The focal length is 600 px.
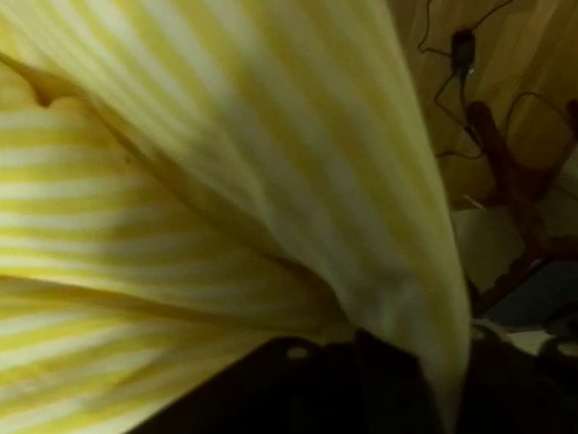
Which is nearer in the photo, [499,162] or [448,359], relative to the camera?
[448,359]

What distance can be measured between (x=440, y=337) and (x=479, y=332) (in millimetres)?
11

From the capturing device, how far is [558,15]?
1.508m

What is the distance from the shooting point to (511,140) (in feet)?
6.221

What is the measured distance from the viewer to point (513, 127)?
184.1 centimetres

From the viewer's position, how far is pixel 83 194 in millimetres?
145

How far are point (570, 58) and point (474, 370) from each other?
5.755 ft

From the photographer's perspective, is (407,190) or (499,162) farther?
(499,162)

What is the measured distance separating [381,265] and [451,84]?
5.202 ft

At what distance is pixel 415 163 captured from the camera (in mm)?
121

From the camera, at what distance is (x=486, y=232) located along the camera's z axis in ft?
6.541

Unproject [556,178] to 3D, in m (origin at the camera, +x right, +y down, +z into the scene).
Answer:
(0.913, -0.131, 2.079)

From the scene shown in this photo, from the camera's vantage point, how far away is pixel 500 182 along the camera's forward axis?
5.238ft

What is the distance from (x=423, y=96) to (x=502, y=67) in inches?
8.51

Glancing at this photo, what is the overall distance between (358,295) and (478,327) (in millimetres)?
27

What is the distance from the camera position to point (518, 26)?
4.942 feet

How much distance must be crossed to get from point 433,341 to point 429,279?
0.49 inches

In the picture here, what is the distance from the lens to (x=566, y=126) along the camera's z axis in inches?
74.74

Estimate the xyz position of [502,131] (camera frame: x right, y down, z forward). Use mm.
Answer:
(646, -258, 1844)

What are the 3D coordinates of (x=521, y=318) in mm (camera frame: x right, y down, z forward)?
(674, 294, 1750)
